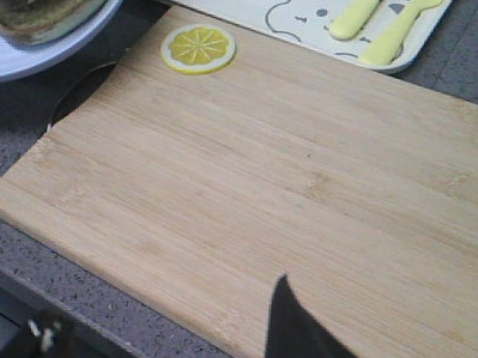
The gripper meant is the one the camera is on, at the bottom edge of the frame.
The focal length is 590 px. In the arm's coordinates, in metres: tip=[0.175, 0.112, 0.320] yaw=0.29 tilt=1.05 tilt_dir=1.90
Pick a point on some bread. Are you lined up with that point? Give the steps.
Bread: at (47, 18)
Going straight down, the gripper lands: below the image
Offset right in the image ≈ -0.089 m
Offset up in the image ≈ 0.306 m
Image right, in the arm's axes = (cos(yaw), sin(yaw)) = (cos(0.29), sin(0.29)) = (0.958, 0.286)
Image up, in the arm's axes = (-sin(yaw), cos(yaw)) = (-0.286, 0.958)
Move = offset right * image right + offset up * image up = -0.089 * (0.958, 0.286) + 0.306 * (-0.286, 0.958) = (-0.173, 0.268) m
Target = tip + move = (0.175, 0.112) + (-0.173, 0.268) = (0.002, 0.380) m
Distance to move = sqrt((-0.173)^2 + 0.268^2) = 0.319 m
Lined up (within 0.02 m)? 0.319 >= 0.02, so no
